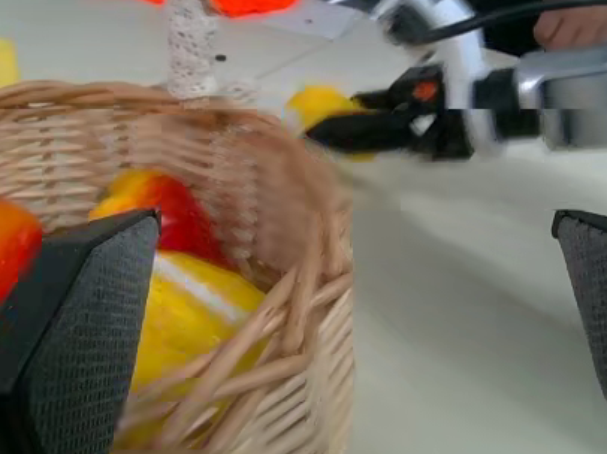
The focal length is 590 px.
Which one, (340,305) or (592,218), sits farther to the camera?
(340,305)

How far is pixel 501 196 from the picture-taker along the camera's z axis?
39.6 cm

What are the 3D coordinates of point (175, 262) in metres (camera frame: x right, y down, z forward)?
(-0.050, 0.013, 0.232)

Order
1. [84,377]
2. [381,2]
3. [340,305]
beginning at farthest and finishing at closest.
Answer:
[381,2] → [340,305] → [84,377]

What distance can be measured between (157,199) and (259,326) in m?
0.13

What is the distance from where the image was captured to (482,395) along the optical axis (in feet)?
0.85

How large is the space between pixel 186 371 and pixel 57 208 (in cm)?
18.9

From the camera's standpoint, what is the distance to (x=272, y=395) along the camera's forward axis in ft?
0.47

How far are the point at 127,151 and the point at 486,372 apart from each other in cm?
19.5

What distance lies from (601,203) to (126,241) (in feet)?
1.27

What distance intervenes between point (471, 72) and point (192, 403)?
0.855 feet

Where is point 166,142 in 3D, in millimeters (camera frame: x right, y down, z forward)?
(-63, -39, 269)

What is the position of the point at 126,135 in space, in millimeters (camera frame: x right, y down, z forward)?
(-83, -43, 274)

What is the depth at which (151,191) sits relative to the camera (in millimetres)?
253

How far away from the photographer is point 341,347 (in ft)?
0.59

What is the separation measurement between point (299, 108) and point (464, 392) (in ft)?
0.68

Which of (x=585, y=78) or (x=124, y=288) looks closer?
(x=124, y=288)

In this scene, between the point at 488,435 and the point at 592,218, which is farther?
the point at 488,435

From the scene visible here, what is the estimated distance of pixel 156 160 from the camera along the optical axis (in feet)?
0.91

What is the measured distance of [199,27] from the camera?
0.24 metres

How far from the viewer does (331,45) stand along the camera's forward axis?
0.66m

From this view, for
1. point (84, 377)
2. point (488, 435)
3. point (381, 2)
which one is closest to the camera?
point (84, 377)

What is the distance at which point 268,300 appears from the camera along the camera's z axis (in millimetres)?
143
